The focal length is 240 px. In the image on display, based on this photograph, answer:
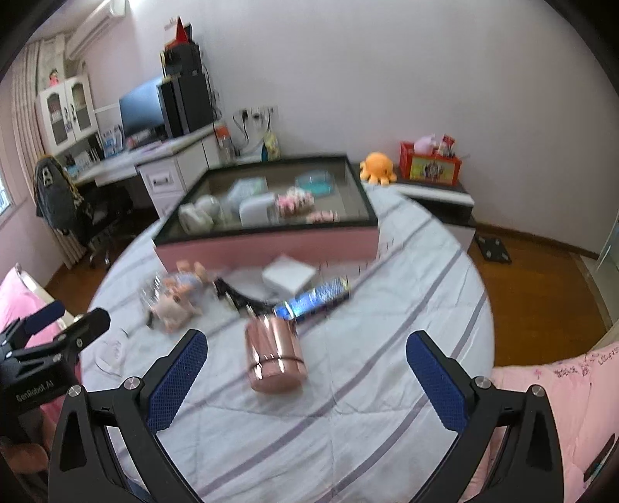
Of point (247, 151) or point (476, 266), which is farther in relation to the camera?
point (247, 151)

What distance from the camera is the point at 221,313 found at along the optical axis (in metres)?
0.24

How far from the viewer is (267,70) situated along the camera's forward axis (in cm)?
102.5

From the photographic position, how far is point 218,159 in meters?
1.33

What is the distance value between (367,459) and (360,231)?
221mm

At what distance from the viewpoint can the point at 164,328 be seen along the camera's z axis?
0.23 metres

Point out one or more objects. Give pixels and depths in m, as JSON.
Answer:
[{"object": "copper canister", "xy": [276, 357], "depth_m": 0.166}, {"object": "orange plush octopus", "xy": [377, 166], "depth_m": 1.063}, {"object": "pink box", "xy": [270, 247], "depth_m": 0.270}]

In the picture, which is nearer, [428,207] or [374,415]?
[374,415]

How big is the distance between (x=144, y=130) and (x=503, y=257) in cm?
263.5

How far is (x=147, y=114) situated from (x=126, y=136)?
0.32 m

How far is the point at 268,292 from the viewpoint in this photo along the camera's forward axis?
0.862 ft

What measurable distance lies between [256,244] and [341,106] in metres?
1.26

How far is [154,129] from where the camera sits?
1.28 meters

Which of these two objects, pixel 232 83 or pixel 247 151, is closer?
pixel 232 83

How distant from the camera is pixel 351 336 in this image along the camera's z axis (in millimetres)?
212

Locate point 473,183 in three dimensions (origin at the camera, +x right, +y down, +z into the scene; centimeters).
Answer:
(111.3, -54.2, 121.8)

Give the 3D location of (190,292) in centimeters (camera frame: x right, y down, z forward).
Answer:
(-12.2, 2.9, 23.3)

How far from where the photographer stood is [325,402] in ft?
0.55
